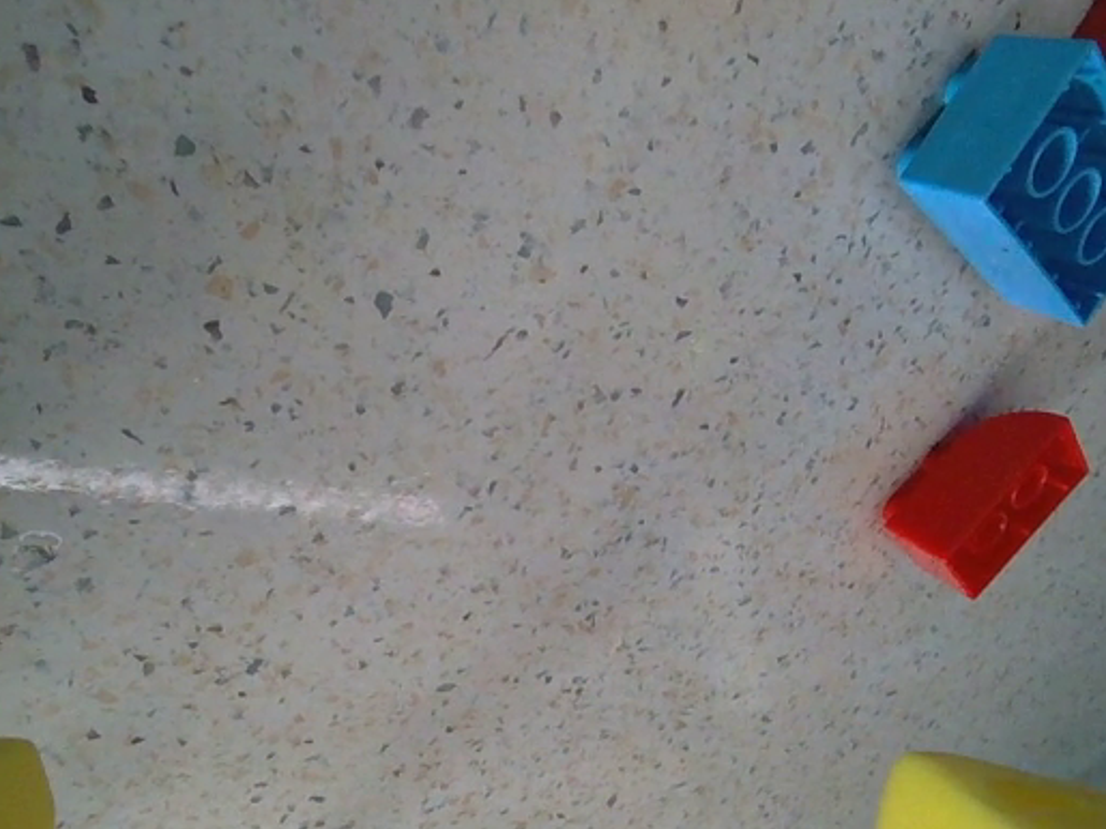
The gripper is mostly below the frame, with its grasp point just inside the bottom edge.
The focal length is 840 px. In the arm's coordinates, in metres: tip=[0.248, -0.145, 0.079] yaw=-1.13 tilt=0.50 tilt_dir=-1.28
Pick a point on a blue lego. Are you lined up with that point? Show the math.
Blue lego: at (1023, 164)
Spot straight below the gripper: (273, 499)
Error right in the image ≈ 0.145 m
Error up in the image ≈ 0.047 m
Image right, in the arm's axes = (cos(yaw), sin(yaw)) = (cos(-1.13), sin(-1.13)) = (0.427, -0.904)
Image up, in the arm's axes = (-sin(yaw), cos(yaw)) = (0.904, 0.427)
Move = error right × image right + error up × image up = 0.145 × (0.427, -0.904) + 0.047 × (0.904, 0.427) = (0.104, -0.111) m
Goal = tip + move = (0.248, -0.145) + (0.104, -0.111) = (0.352, -0.256) m
Distance to move = √(0.104² + (-0.111)²) = 0.152 m
Lined up (within 0.02 m)? 0.152 ≥ 0.02, so no
